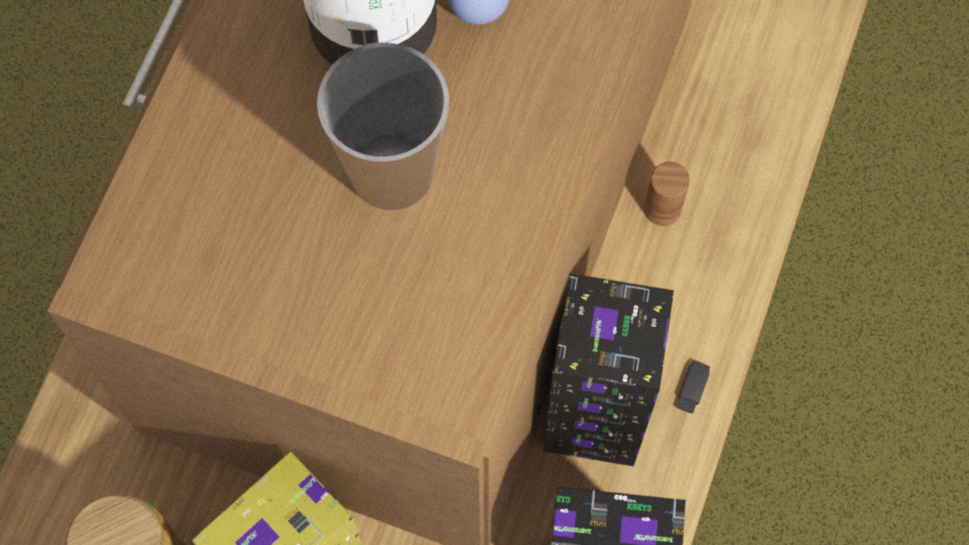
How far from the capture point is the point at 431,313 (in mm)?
1101

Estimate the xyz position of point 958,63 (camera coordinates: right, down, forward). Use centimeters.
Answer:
(70.4, -31.0, 254.7)

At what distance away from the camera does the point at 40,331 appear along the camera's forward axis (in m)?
2.404

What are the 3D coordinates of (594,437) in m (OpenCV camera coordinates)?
(0.084, 0.126, 1.308)

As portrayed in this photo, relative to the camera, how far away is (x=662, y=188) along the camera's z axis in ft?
4.535

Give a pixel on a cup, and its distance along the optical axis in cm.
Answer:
(385,121), 112.5 cm

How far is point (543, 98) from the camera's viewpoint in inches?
45.44

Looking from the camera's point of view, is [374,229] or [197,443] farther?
[197,443]

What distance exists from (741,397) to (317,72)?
133.2 cm

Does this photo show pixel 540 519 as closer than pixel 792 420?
Yes

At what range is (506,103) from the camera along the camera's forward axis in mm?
1153

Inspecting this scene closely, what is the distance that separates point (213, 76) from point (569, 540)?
0.397 m

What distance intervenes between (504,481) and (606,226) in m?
0.256

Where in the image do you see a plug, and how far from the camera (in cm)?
[693,386], 138.3 cm

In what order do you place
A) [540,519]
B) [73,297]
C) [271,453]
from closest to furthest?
[73,297]
[271,453]
[540,519]

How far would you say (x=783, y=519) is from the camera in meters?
2.310

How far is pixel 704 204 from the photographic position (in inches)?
56.99

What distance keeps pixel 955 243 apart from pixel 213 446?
4.735 feet

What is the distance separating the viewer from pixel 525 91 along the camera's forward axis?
1.156 meters
